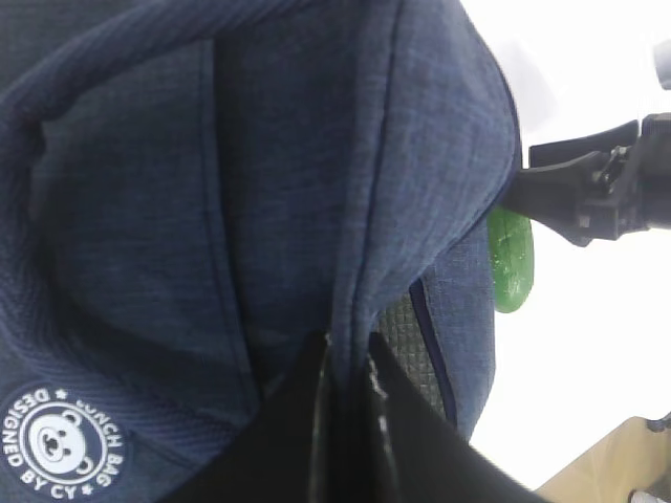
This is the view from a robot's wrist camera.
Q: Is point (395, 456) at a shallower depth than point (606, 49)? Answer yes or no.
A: yes
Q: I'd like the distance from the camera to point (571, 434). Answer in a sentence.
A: It's about 486 mm away.
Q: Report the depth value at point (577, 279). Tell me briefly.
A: Around 496 mm.
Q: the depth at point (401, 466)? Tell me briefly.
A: Somewhere near 68 mm.
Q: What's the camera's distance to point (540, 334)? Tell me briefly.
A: 469 mm or so.
